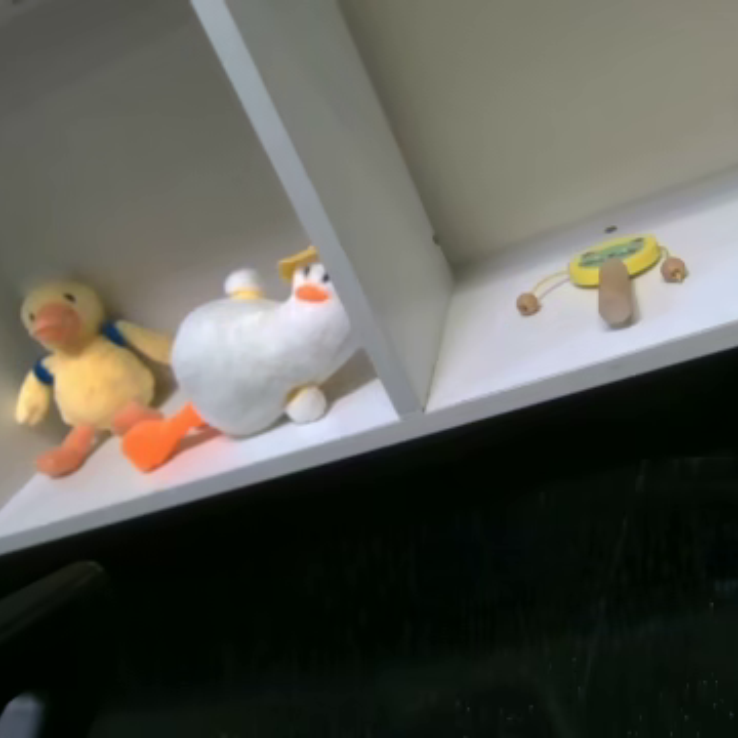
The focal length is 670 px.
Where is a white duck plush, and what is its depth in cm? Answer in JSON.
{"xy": [259, 351], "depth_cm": 34.9}
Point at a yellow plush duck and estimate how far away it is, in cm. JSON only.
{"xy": [91, 372], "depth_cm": 45.4}
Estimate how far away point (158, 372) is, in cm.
48.9
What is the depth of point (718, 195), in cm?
41.1
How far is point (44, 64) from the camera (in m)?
0.409
